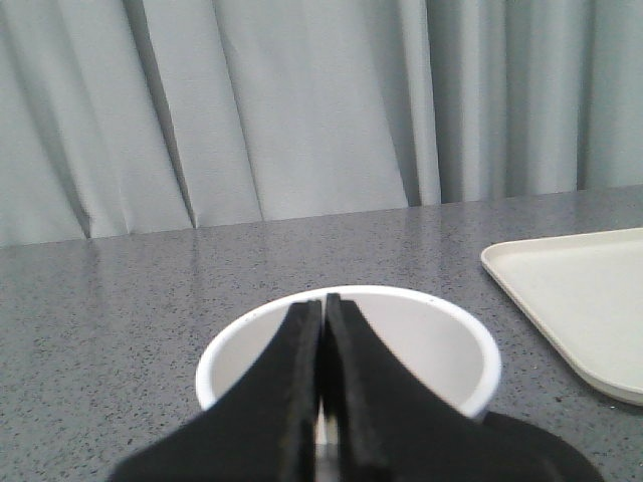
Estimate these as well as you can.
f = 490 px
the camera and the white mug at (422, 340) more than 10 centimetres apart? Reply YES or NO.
YES.
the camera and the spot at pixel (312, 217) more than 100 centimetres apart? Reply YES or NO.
NO.
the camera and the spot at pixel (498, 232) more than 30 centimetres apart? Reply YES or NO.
YES.
